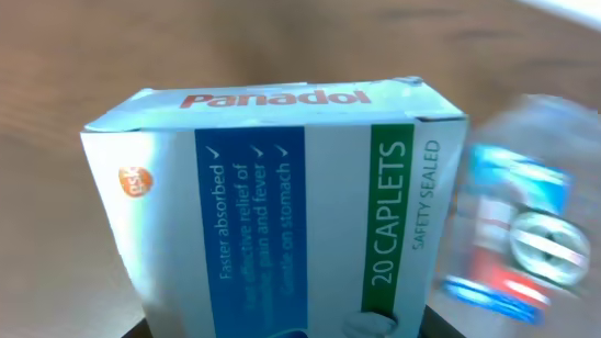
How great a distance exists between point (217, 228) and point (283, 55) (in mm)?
378

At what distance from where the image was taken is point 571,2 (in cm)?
48.4

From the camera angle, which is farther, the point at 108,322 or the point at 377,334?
the point at 108,322

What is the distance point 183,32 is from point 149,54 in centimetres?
4.4

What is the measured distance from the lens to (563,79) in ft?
1.648

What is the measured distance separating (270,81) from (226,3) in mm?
102

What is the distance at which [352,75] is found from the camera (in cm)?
42.3

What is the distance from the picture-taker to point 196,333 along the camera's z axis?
61mm

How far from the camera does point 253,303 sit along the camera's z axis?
59 mm

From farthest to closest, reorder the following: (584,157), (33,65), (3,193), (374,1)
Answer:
(584,157) → (374,1) → (33,65) → (3,193)

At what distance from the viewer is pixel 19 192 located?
0.318 m

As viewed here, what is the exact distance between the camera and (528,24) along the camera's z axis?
502 millimetres

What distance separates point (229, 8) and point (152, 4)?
0.270 feet

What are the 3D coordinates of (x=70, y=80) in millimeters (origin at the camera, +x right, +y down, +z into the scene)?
(-230, -88, 345)

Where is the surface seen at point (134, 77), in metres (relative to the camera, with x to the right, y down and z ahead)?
(-0.172, -0.095, 0.361)

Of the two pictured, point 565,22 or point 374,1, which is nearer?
point 374,1

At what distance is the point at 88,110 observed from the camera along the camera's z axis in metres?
0.345
